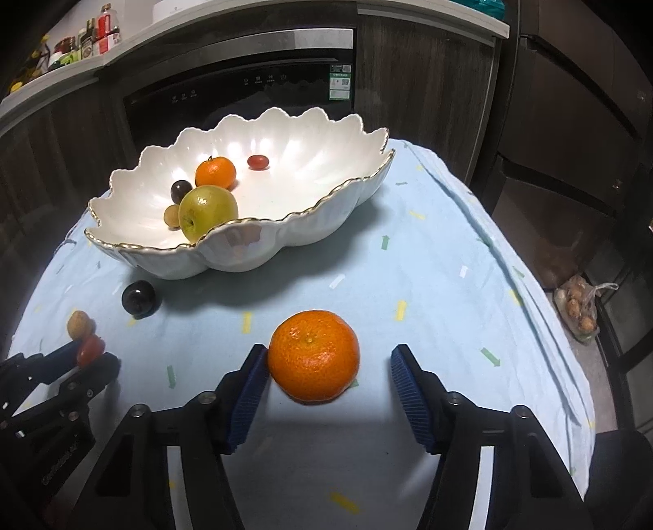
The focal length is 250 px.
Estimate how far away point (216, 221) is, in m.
0.160
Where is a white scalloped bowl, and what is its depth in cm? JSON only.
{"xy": [327, 166], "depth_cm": 25.1}
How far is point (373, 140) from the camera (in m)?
0.205
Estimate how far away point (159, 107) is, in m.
0.392
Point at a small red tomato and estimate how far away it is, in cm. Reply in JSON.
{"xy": [257, 162], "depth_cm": 26.4}
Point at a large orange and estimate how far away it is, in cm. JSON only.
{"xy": [314, 356], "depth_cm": 10.0}
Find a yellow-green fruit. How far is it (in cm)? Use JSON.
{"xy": [207, 206], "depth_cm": 15.5}
